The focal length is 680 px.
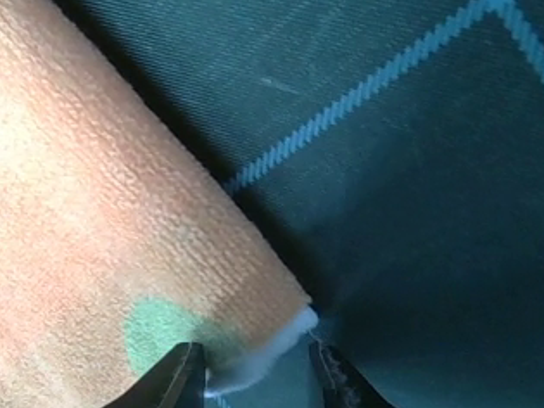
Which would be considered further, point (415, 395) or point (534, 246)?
point (415, 395)

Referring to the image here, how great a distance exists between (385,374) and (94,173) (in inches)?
2.99

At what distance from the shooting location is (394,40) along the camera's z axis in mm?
115

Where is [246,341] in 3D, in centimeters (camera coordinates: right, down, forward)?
(-0.6, 2.9, 14.2)

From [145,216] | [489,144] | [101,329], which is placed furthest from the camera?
[101,329]

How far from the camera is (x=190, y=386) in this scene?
0.377 ft

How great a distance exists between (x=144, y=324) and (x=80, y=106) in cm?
5.1

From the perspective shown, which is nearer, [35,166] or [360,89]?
[360,89]

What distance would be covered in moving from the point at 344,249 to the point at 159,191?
3.9cm

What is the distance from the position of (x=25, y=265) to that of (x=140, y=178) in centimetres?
4.8

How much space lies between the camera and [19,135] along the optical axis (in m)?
0.144

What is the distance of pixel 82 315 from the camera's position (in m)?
0.163

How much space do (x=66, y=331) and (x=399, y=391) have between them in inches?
3.30

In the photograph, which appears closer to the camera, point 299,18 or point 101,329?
point 299,18

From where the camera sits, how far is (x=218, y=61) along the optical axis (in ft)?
0.424

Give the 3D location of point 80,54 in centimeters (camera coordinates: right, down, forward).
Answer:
(-3.7, -2.9, 13.4)

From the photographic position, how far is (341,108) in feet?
0.406

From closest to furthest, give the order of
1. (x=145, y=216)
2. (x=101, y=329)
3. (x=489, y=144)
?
(x=489, y=144) < (x=145, y=216) < (x=101, y=329)

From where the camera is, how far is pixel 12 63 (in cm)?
13.6

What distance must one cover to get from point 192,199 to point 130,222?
1.6 centimetres

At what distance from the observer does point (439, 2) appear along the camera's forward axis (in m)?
0.109

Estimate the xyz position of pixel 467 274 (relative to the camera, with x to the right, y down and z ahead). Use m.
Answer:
(0.037, 0.013, 0.128)

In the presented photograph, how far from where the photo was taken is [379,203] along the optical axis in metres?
0.129
